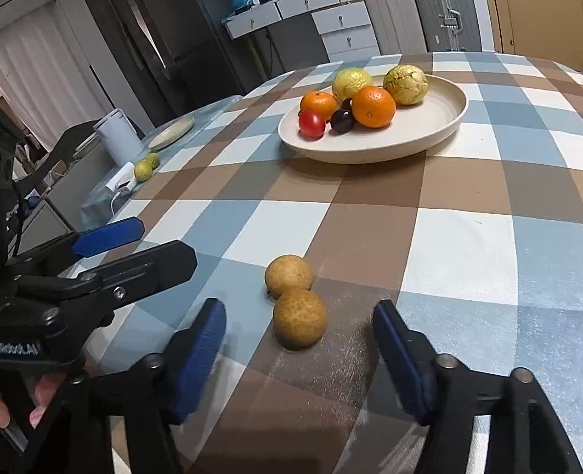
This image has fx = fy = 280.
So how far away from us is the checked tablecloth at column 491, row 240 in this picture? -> approx. 13.5 cm
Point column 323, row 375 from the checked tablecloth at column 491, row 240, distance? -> approx. 12.2 cm
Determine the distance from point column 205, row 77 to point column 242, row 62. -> approx. 34.2 cm
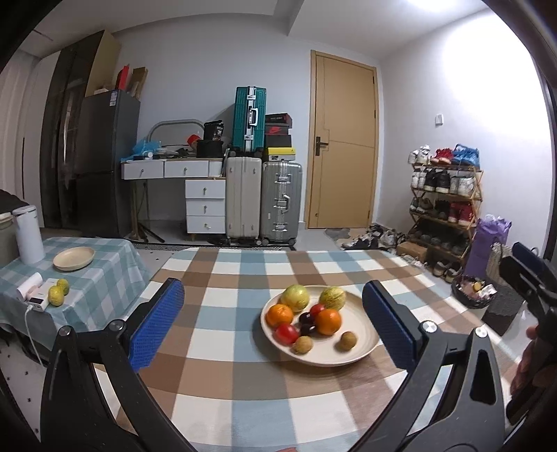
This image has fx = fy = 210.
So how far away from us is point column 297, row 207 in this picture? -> approx. 193.2 cm
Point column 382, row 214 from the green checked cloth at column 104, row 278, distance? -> approx. 292.2 cm
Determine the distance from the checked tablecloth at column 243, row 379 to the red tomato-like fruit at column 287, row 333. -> approx. 9.4 cm
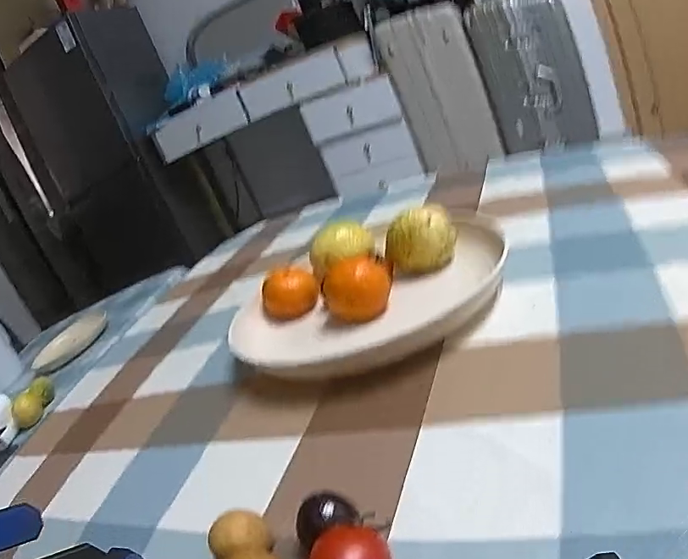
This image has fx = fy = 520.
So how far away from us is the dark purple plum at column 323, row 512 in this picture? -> approx. 17.5 cm
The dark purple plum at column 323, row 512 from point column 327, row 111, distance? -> approx. 186.5 cm
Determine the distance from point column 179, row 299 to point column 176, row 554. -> approx. 42.2 cm
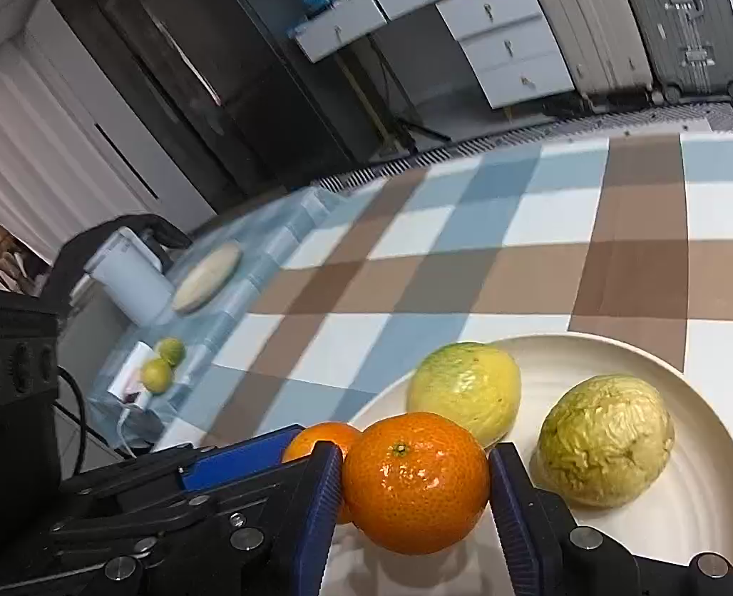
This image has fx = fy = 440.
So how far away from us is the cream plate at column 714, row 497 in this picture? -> approx. 10.6 cm
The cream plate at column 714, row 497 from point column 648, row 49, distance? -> approx. 158.5 cm
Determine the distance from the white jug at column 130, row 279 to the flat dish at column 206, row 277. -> approx. 26.8 cm
